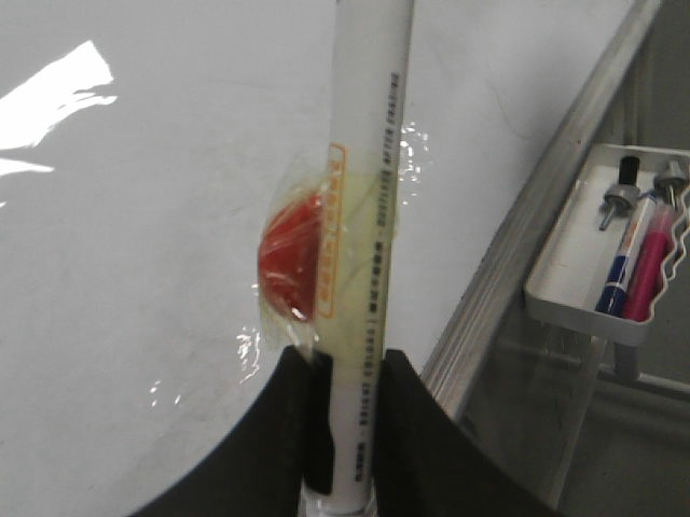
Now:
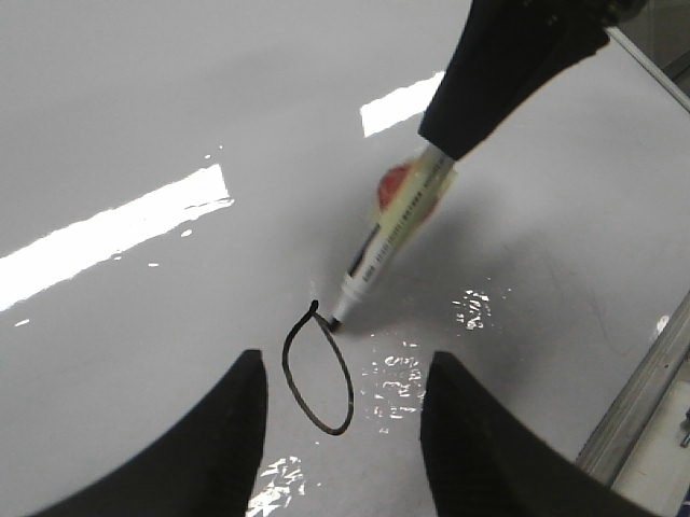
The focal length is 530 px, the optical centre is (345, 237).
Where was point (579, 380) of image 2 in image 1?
[478, 177]
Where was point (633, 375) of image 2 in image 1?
[541, 159]
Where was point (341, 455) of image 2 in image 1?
[163, 330]
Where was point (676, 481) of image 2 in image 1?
[597, 267]
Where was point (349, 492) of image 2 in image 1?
[182, 373]
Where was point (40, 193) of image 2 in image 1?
out of view
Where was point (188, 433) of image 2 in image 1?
on the gripper
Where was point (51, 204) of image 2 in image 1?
out of view
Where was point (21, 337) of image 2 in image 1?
out of view
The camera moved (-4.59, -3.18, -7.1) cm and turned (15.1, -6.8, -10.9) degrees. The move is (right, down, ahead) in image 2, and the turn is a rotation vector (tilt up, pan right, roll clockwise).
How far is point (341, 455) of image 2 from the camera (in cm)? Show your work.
In image 1: (163, 330)
Lens distortion: small
With the camera's turn undone = (163, 330) rotated by (-15.1, 6.8, 10.9) degrees = (192, 444)
Parallax in x = 192 − 341 = -149 px
Pixels from centre = 192 − 345 = -153 px
Depth = (focal length × move right − pixels from centre × move ahead) / parallax = (530 × (-4.59) − (-153) × (-7.1)) / (-149) = (-2432.7 − 1086.3) / (-149) = -3519 / (-149) = 23.6 cm
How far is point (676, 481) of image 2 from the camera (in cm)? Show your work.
In image 1: (597, 267)
Lens distortion: small
With the camera's turn undone = (597, 267) rotated by (-15.1, 6.8, 10.9) degrees = (673, 481)
Parallax in x = 673 − 676 = -3 px, too small to triangulate
Depth ≈ 44.7 cm
